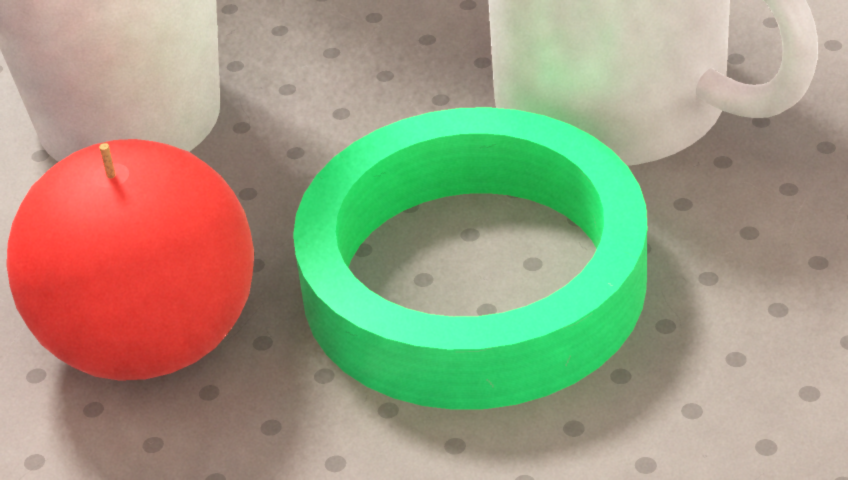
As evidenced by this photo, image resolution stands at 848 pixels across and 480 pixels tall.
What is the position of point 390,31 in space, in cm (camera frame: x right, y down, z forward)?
(-1.1, -7.0, 65.9)

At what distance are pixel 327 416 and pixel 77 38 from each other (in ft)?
0.443

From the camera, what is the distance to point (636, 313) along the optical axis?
550 mm

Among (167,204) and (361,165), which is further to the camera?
(361,165)

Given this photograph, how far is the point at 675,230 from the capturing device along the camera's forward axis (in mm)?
579

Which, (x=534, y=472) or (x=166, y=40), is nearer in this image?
(x=534, y=472)

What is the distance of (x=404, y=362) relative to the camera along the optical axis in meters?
0.526

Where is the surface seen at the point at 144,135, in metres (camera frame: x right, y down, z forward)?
(-0.086, -0.032, 0.605)

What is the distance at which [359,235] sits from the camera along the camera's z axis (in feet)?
1.908

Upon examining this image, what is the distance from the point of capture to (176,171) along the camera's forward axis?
0.524 m

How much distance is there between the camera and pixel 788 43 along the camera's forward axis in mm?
555

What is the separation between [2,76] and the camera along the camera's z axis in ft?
2.154

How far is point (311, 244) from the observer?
1.806 ft

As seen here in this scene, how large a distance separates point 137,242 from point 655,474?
148 millimetres

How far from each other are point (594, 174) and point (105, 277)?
14.6 cm

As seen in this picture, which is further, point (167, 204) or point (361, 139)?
point (361, 139)

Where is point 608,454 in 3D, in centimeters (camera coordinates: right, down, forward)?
(4.9, 5.7, 51.8)

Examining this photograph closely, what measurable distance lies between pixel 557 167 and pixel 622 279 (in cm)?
5.7

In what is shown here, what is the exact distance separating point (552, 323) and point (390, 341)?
4.3cm

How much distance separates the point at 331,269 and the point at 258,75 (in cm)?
12.5

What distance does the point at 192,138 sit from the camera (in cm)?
61.9
